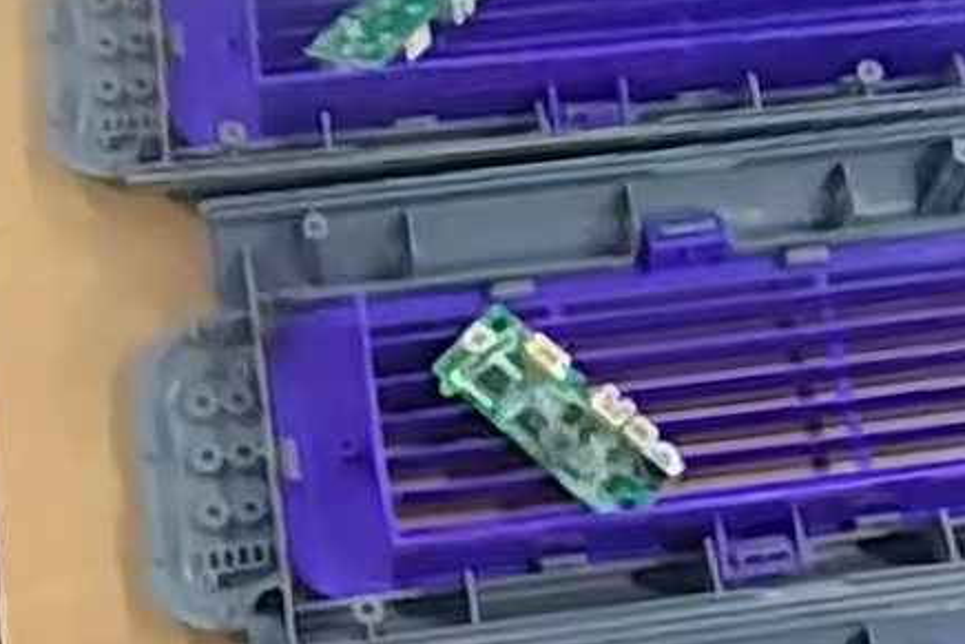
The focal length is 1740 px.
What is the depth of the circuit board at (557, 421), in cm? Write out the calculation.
Edge pixels: (459, 332), (662, 492)
Physical size ≈ 4.5 cm
Apparent size = √((662 − 459)² + (492 − 332)²) = 258 px
Distance from the camera = focal length × physical size ÷ apparent size = 1740 × 4.5 ÷ 258 = 30.3 cm
